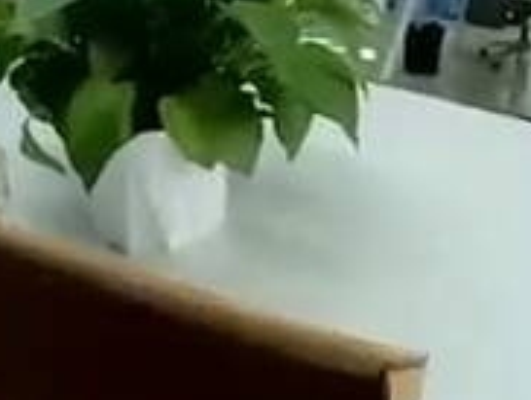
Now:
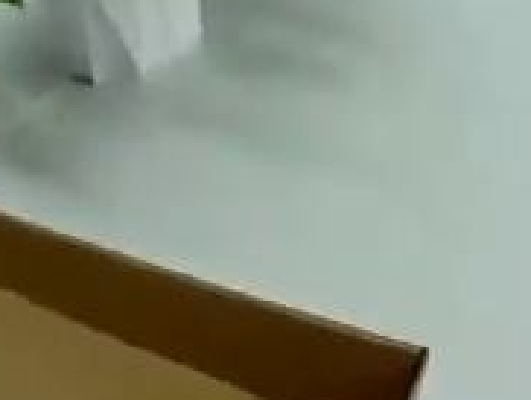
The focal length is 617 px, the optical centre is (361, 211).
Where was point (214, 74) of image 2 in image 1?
[235, 256]
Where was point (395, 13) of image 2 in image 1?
[399, 212]
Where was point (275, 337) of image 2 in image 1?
out of view
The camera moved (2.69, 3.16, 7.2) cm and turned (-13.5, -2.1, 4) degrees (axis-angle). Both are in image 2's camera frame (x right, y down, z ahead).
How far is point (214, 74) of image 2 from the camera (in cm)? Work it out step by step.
Match in image 1: (235, 256)
Lens distortion: too large to triangulate
Depth by eye: about 47.8 cm
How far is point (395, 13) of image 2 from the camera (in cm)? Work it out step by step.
Match in image 1: (399, 212)
Lens distortion: too large to triangulate
Depth by eye: about 54.9 cm
